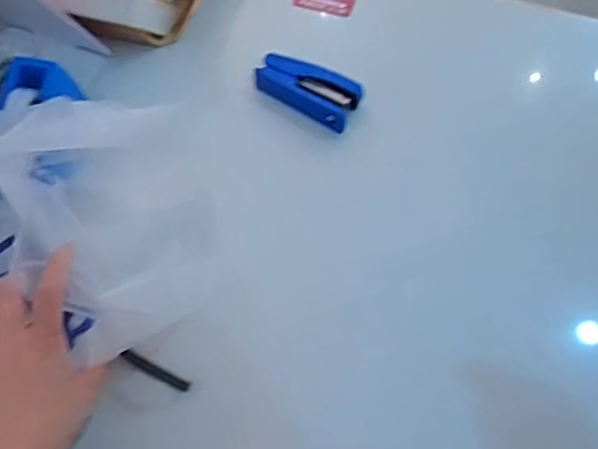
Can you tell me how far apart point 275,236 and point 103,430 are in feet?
0.773

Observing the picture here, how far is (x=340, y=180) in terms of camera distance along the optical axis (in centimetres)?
63.5

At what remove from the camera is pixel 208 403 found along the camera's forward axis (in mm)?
504

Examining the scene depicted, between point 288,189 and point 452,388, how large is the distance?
25.4cm

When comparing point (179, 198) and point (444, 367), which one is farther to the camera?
point (179, 198)

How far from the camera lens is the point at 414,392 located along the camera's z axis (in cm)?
52.6

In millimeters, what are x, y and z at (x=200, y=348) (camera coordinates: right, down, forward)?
(-87, 109, 525)

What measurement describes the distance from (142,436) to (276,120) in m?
0.344

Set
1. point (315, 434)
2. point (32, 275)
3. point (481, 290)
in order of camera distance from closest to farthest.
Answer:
point (32, 275) < point (315, 434) < point (481, 290)

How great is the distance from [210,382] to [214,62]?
374mm

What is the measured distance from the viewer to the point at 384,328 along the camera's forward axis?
1.854 ft

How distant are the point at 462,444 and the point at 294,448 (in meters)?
0.143

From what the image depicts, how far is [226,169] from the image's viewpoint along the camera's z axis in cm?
61.4

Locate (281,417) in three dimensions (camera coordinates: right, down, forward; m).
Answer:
(-0.015, 0.166, 0.511)

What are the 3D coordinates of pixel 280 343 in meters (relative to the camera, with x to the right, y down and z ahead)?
(-0.017, 0.109, 0.547)

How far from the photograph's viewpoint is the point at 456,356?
541 mm

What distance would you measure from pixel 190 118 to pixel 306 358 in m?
0.285

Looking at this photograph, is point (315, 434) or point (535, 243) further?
point (535, 243)

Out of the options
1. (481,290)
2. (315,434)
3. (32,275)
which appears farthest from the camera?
(481,290)

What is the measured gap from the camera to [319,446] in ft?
1.644

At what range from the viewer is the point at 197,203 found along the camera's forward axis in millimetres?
592

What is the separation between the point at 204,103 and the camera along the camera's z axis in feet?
2.144

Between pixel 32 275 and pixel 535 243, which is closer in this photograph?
pixel 32 275
